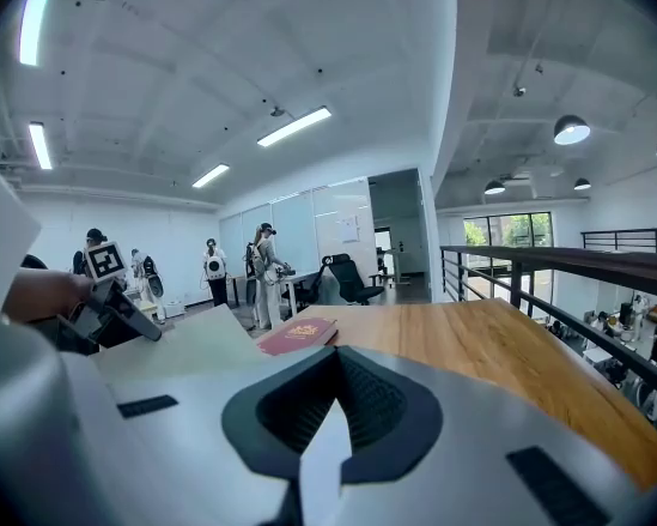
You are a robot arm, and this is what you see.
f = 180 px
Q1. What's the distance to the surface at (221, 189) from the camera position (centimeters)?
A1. 447.6

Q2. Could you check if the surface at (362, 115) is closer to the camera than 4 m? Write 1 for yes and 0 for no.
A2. 1

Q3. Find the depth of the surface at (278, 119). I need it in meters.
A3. 2.599

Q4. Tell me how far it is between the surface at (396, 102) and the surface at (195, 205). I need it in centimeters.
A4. 502.8

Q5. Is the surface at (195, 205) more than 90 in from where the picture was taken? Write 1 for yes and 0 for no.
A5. 1

